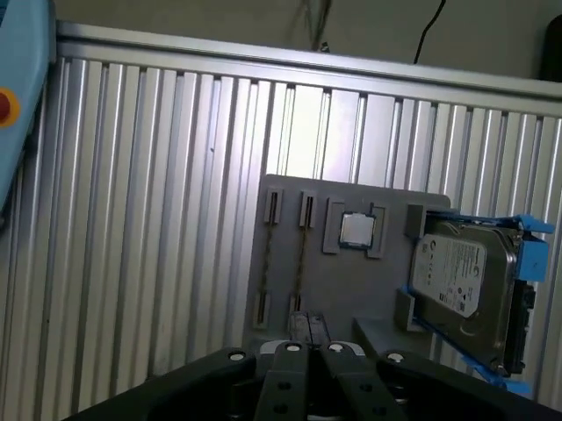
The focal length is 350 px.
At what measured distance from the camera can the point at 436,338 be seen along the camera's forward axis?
387 mm

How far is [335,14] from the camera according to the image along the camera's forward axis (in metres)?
0.996

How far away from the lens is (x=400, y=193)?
14.59 inches

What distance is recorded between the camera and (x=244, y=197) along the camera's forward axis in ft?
1.228

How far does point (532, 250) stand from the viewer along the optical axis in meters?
0.222

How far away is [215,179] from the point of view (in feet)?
1.221

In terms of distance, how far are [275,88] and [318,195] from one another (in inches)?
4.86

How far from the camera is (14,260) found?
0.376 m

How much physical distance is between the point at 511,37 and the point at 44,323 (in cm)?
131.2

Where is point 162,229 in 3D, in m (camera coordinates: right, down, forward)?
(-0.129, 0.016, 0.374)

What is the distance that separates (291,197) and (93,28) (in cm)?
27.3

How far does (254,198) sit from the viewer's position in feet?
1.228

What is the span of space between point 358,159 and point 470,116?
13.5cm

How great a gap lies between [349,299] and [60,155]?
34.8cm

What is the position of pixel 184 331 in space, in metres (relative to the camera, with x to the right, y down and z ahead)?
(-0.106, 0.128, 0.379)

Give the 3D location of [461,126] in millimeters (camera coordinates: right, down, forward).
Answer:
(196, -96, 375)

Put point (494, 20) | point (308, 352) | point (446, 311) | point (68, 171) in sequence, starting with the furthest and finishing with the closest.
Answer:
point (494, 20)
point (68, 171)
point (446, 311)
point (308, 352)

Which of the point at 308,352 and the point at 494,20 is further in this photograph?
the point at 494,20

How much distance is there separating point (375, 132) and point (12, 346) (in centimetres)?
45.9

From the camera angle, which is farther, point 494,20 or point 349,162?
point 494,20

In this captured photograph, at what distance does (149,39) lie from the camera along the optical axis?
0.360 meters

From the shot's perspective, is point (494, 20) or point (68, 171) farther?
point (494, 20)

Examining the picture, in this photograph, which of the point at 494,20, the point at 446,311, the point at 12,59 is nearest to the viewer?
the point at 446,311
